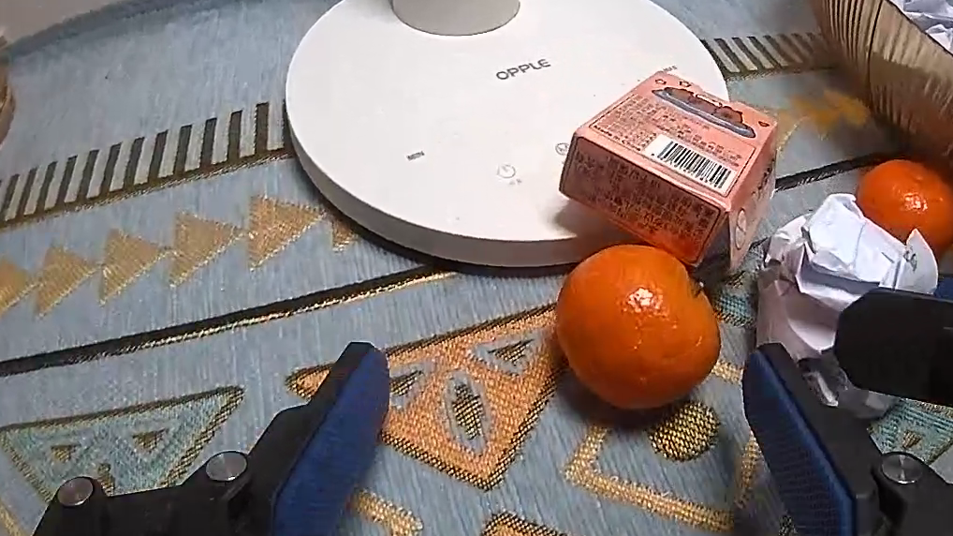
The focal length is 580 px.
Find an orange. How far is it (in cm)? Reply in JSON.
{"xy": [639, 332], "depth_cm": 11.6}
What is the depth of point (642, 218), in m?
0.132
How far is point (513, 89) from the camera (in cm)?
18.5
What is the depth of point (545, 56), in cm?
20.0
